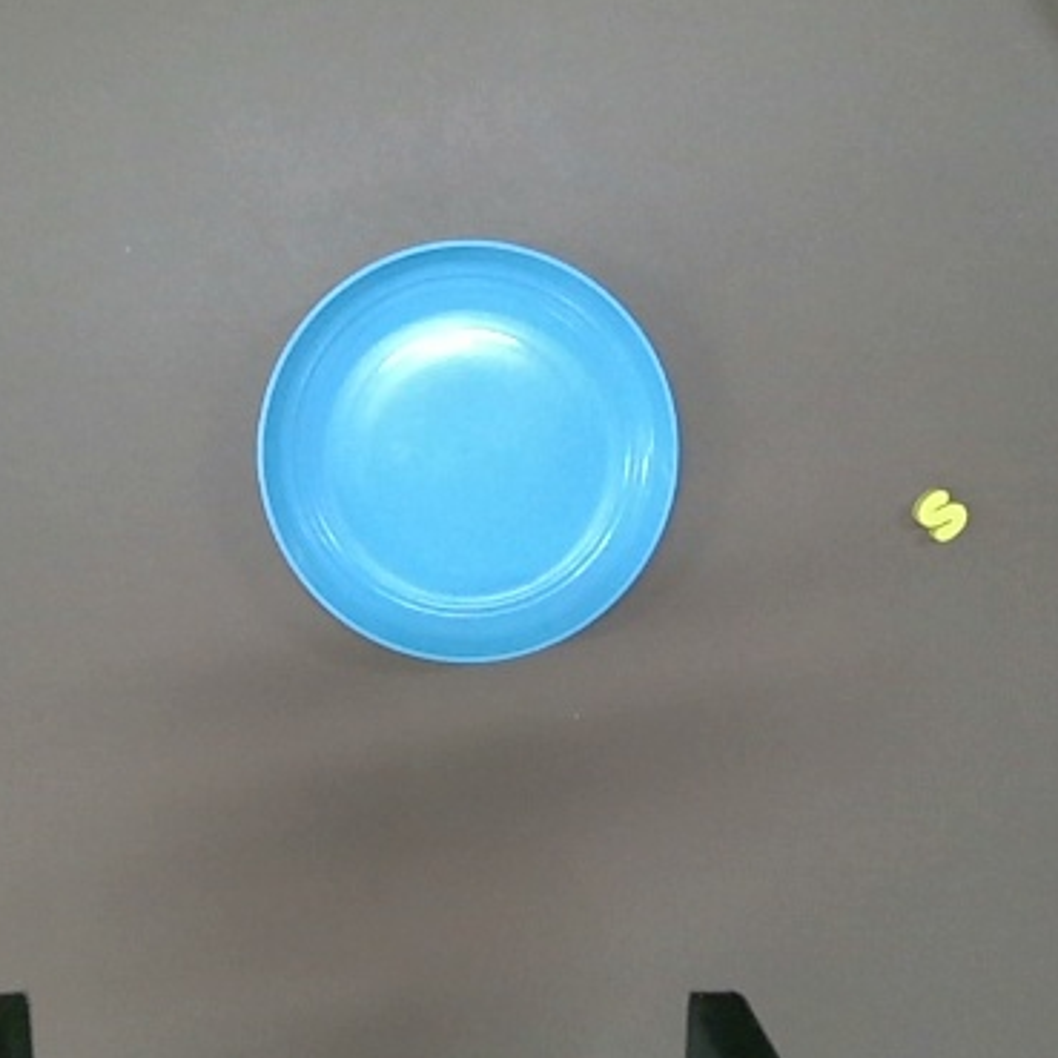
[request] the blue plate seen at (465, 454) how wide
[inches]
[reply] The blue plate seen at (465, 454) is roughly 7.8in across.
